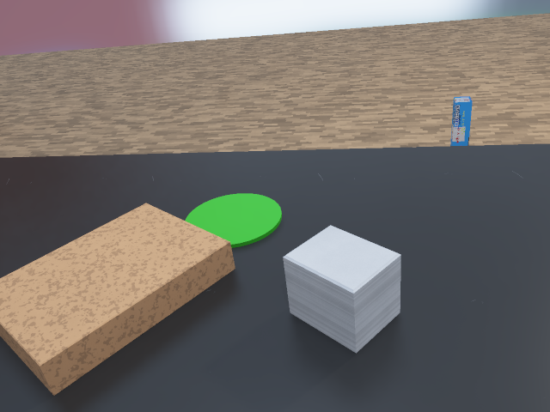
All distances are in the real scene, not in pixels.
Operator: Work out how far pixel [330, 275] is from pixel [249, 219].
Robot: 191 mm
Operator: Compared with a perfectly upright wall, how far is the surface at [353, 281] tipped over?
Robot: 89 degrees
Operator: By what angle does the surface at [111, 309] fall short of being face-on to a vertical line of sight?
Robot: 0 degrees
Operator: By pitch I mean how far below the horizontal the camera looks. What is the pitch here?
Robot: 30 degrees
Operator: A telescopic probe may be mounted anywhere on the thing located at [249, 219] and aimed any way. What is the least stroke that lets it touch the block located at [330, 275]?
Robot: 96 mm
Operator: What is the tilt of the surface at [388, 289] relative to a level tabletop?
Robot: 90 degrees
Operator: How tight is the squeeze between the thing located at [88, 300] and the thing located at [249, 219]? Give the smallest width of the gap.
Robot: 6 mm
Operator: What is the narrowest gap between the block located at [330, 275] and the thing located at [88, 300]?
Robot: 78 mm
